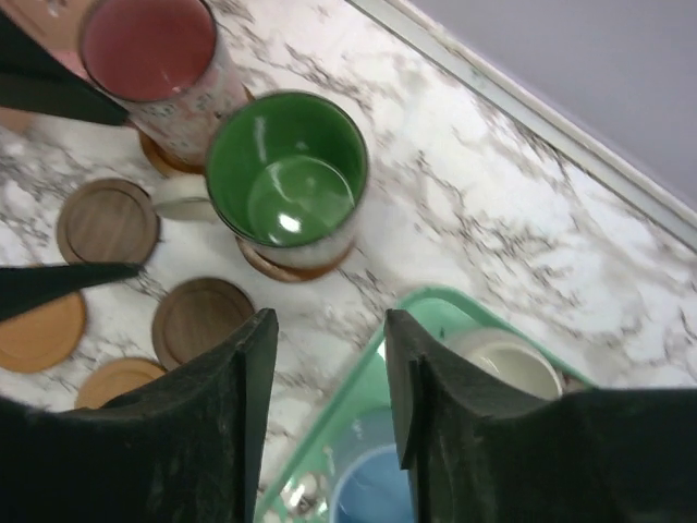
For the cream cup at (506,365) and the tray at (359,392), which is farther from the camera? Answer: the tray
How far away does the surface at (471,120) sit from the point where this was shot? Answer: 15.7 in
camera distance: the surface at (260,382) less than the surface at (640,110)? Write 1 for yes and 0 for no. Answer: 1
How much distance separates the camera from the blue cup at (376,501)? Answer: 13.6 in
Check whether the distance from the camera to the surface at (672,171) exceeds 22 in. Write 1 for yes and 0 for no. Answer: 0
